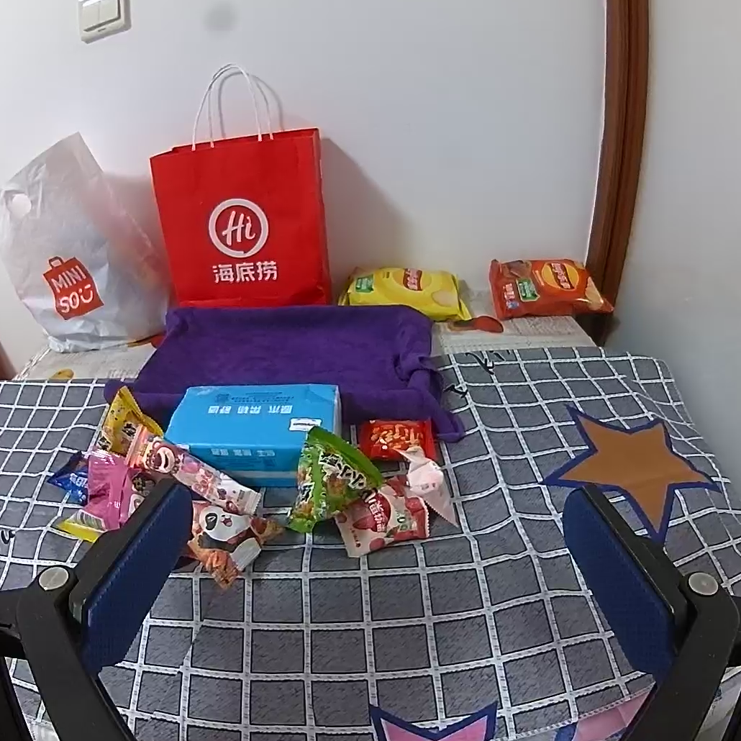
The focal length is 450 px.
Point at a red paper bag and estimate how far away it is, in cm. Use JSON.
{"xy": [242, 206], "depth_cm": 54.4}
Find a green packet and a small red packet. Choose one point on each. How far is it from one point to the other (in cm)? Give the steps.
Green packet: pixel (334, 472), depth ≈ 31.8 cm
Small red packet: pixel (382, 439), depth ≈ 40.5 cm
Offset across the image ≈ 3.7 cm
Depth offset = 40.5 - 31.8 = 8.7 cm
Total distance = sqrt(offset across the image^2 + depth offset^2) = sqrt(3.7^2 + 8.7^2) = 9.5 cm
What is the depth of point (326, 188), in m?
0.64
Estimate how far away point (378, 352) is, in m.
0.56
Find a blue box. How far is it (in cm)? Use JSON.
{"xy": [250, 433], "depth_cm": 36.1}
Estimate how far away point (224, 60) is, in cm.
50.4
